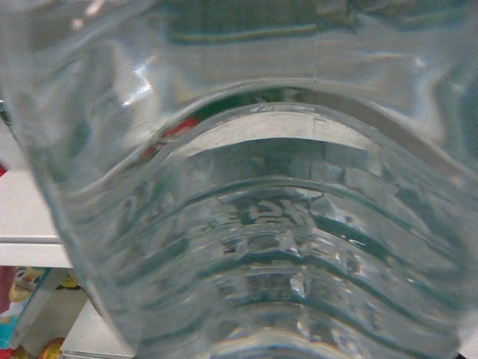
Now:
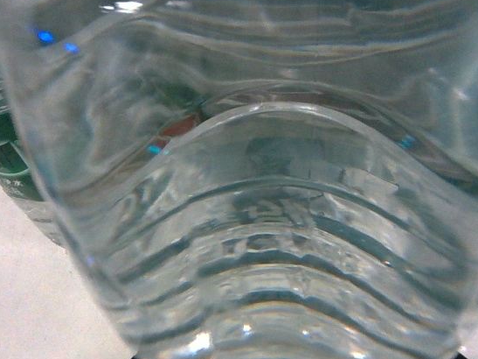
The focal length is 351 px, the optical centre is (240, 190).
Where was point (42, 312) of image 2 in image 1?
[40, 213]
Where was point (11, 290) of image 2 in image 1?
[27, 208]
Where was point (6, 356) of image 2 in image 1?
[21, 228]
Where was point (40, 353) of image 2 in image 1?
[37, 226]
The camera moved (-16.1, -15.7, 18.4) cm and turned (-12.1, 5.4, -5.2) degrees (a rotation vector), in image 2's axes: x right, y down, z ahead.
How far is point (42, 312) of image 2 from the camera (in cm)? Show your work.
Match in image 1: (40, 213)
Lens distortion: small
Without the rotation = (40, 213) rotated by (12.1, -5.4, 5.2) degrees = (-8, 116)
Shift in y = 116 - 312 = -196 px
Pixels from centre = 116 - 190 = -74 px
Depth = (focal length × move down - pixels from centre × move ahead) / shift = (351 × (-15.7) - (-74) × 18.4) / (-196) = (-5510.7 - (-1361.6)) / (-196) = -4149.1 / (-196) = 21.2 cm
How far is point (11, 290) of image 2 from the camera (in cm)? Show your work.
Match in image 1: (27, 208)
Lens distortion: small
Without the rotation = (27, 208) rotated by (12.1, -5.4, 5.2) degrees = (-23, 109)
Shift in y = 109 - 290 = -181 px
Pixels from centre = 109 - 190 = -81 px
Depth = (focal length × move down - pixels from centre × move ahead) / shift = (351 × (-15.7) - (-81) × 18.4) / (-181) = (-5510.7 - (-1490.4)) / (-181) = -4020.3 / (-181) = 22.2 cm
